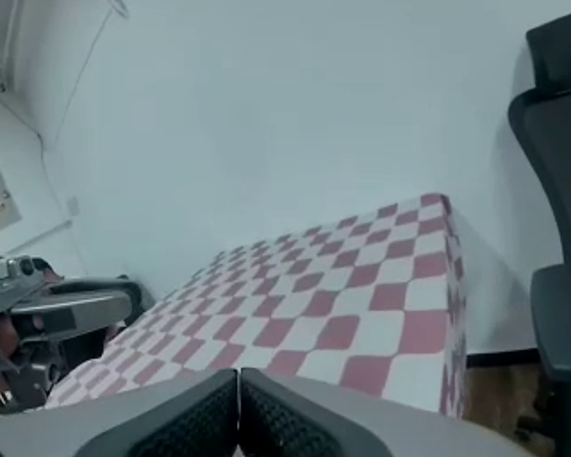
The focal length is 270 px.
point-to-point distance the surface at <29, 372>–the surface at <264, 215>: 34.7 in
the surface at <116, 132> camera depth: 42.5 in
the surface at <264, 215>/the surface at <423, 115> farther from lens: the surface at <264, 215>
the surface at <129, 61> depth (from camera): 34.9 in
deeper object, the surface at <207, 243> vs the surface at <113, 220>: the surface at <113, 220>
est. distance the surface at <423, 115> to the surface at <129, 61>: 43.3 in
